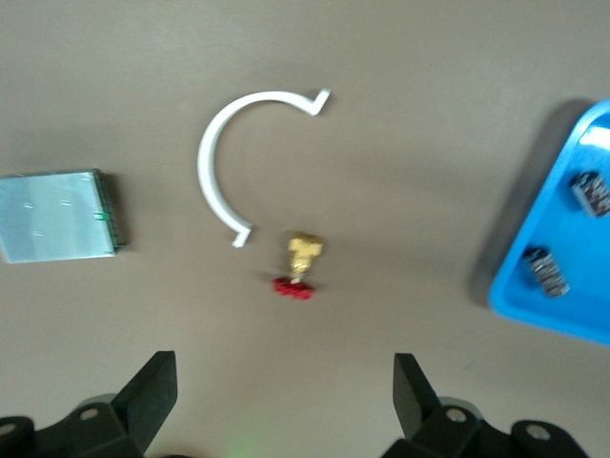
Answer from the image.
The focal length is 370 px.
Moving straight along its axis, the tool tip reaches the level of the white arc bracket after 22.8 centimetres.
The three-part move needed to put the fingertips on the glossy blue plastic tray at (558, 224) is 31.0 centimetres to the right, 4.8 centimetres up and 28.2 centimetres forward.
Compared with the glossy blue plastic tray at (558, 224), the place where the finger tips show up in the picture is lower.
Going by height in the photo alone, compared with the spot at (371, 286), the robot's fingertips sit lower.
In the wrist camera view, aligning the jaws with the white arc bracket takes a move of 1.0 centimetres to the right and 17.3 centimetres up.
